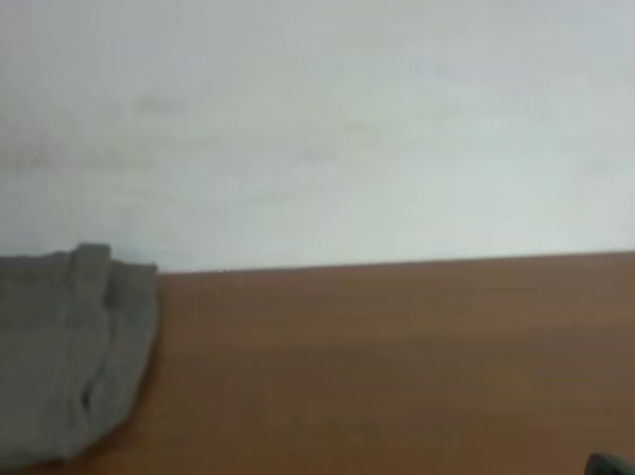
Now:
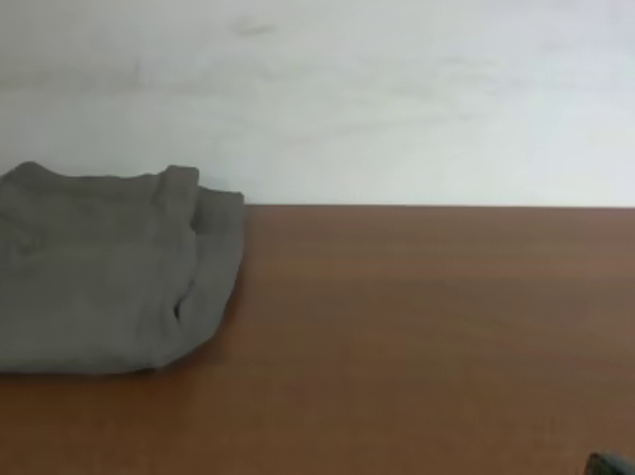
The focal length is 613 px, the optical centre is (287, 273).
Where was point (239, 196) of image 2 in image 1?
[152, 267]
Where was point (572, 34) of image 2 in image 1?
[454, 101]
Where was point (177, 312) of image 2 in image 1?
[86, 398]
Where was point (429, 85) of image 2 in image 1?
[328, 152]
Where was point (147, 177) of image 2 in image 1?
[59, 255]
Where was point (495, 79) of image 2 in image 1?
[389, 144]
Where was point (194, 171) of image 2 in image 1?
[105, 247]
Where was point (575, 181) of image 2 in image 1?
[472, 232]
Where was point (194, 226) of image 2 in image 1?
[106, 303]
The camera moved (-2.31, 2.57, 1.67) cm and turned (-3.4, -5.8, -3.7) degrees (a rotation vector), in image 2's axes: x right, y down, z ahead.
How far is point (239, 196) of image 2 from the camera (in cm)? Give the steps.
Same point in image 1: (152, 267)
Lens distortion: small
Corrected for the turn = (152, 267) rotated by (3.4, 5.8, 3.7) degrees = (217, 224)
Shift in y = 224 − 196 = 28 px
Pixels from centre = 224 − 273 = -49 px
Depth = (focal length × move down − pixels from centre × move ahead) / shift = (613 × 2.57 − (-49) × 1.67) / 28 = (1575.41 − (-81.83)) / 28 = 1657.24 / 28 = 59.2 cm
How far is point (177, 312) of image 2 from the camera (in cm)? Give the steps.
Same point in image 1: (86, 398)
Lens distortion: small
Corrected for the turn = (86, 398) rotated by (3.4, 5.8, 3.7) degrees = (148, 347)
Shift in y = 347 − 312 = 35 px
Pixels from centre = 347 − 273 = 74 px
Depth = (focal length × move down − pixels from centre × move ahead) / shift = (613 × 2.57 − 74 × 1.67) / 35 = (1575.41 − 123.58) / 35 = 1451.83 / 35 = 41.5 cm
